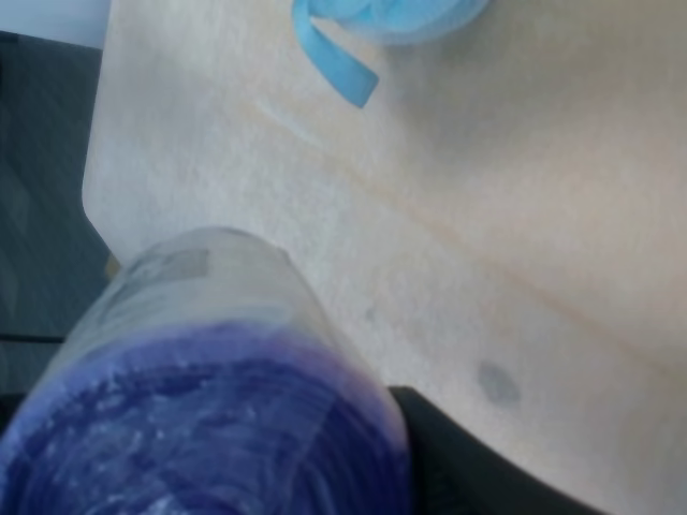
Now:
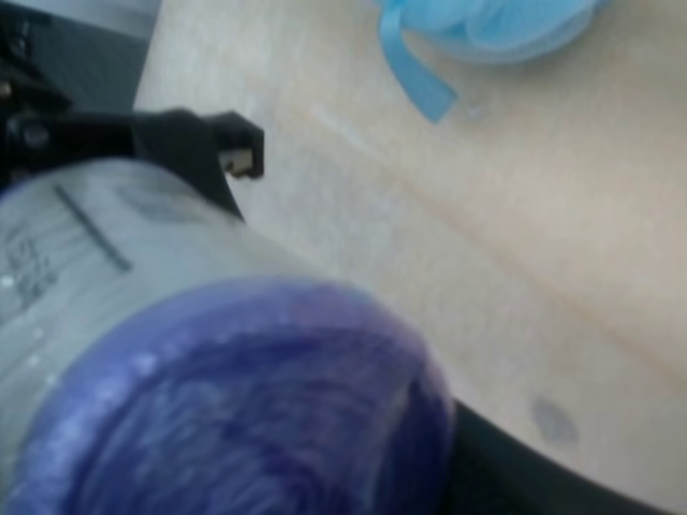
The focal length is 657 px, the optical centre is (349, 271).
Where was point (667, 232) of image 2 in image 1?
[580, 191]
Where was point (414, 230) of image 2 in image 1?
[360, 213]
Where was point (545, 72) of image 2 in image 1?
[462, 48]
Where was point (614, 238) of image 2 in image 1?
[535, 202]
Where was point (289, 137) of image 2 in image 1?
[238, 133]
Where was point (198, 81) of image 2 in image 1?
[149, 85]
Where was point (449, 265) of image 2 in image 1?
[393, 244]
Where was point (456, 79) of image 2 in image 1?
[384, 62]
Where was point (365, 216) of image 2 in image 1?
[314, 203]
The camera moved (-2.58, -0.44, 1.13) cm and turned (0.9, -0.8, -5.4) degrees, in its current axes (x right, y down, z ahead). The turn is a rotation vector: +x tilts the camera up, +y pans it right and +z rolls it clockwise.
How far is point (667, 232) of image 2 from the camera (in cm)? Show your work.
Same point in image 1: (580, 191)
Lens distortion: small
With the camera's turn undone = (580, 191) rotated by (-0.9, 0.8, 5.4) degrees = (596, 224)
Shift in x = 596 − 667 = -71 px
Pixels from centre = 596 − 349 = 247 px
Depth = (focal length × move right − pixels from centre × move ahead) ÷ shift = (657 × (-2.58) − 247 × 1.13) ÷ (-71) = (-1695.06 − 279.11) ÷ (-71) = -1974.17 ÷ (-71) = 27.8 cm
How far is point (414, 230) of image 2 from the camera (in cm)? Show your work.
Same point in image 1: (360, 213)
Lens distortion: small
With the camera's turn undone = (360, 213) rotated by (-0.9, 0.8, 5.4) degrees = (374, 225)
Shift in x = 374 − 414 = -40 px
Pixels from centre = 374 − 349 = 25 px
Depth = (focal length × move right − pixels from centre × move ahead) ÷ shift = (657 × (-2.58) − 25 × 1.13) ÷ (-40) = (-1695.06 − 28.25) ÷ (-40) = -1723.31 ÷ (-40) = 43.1 cm
